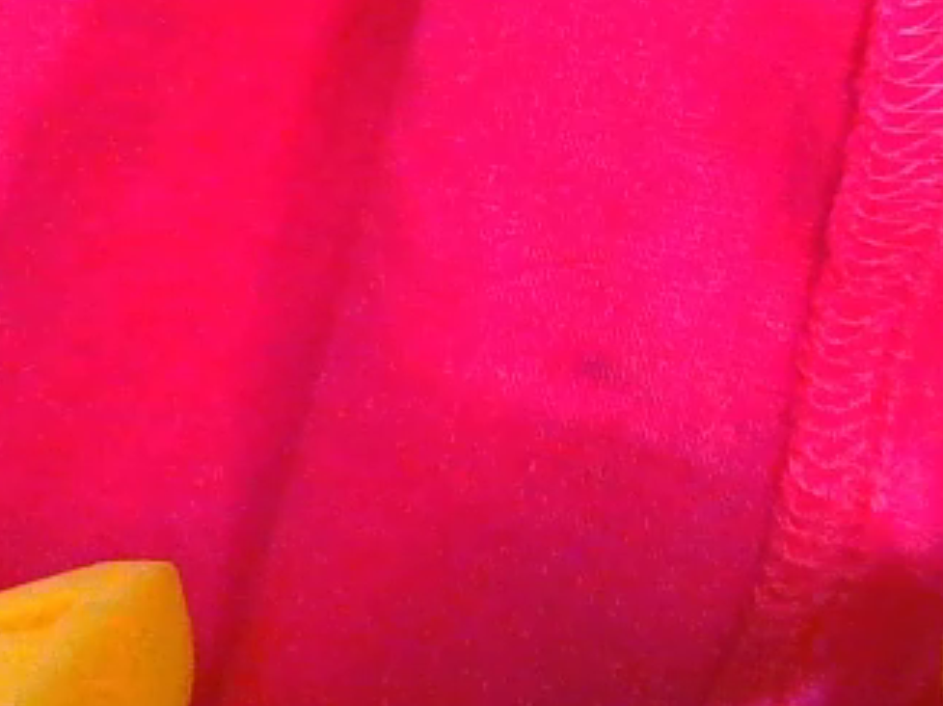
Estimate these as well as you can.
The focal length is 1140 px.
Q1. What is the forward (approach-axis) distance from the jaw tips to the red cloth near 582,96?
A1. about 23 millimetres

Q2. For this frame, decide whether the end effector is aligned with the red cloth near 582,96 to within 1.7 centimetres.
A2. no

